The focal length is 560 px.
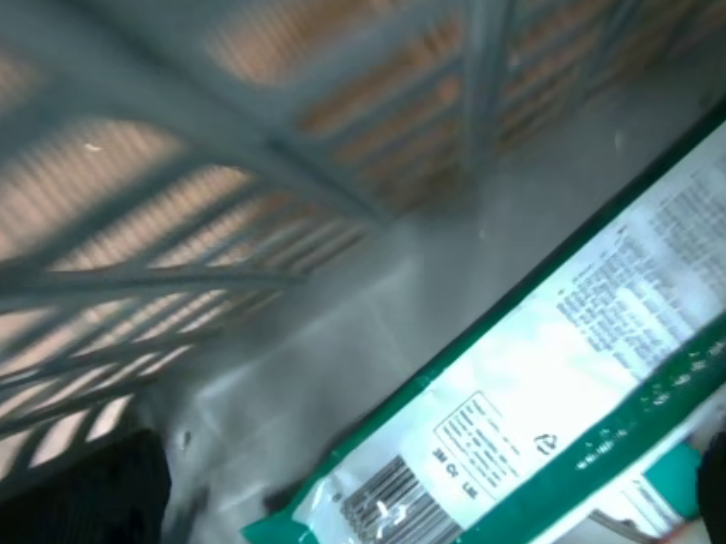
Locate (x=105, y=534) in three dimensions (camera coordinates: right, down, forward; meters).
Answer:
(-0.037, 0.038, 0.084)

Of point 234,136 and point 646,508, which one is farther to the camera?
point 646,508

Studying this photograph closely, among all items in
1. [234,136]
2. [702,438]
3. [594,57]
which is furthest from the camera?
[702,438]

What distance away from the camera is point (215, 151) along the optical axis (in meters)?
0.077

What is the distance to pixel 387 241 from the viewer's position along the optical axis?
0.212 m

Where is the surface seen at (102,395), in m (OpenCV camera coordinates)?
(-0.087, 0.042, 0.198)

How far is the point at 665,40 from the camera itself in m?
0.159

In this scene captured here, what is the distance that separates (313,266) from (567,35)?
120 mm

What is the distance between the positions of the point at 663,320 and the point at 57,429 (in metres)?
0.211

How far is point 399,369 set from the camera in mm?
217

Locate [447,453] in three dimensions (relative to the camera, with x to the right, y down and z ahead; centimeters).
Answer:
(3.3, 7.0, 21.3)

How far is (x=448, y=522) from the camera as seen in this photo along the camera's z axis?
214 mm

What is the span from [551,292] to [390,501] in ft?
0.337

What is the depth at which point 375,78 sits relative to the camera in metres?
0.083

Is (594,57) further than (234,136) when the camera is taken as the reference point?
Yes

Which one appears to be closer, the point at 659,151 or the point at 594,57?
the point at 594,57

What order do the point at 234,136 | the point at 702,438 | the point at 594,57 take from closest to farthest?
1. the point at 234,136
2. the point at 594,57
3. the point at 702,438

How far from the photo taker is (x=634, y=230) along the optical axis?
0.201 meters

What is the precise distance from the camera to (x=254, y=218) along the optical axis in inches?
4.54

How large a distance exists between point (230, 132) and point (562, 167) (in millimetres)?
161

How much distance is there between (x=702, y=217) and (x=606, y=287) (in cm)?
4.5

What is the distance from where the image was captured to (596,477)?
203 millimetres

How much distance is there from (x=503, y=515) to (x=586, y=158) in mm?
140
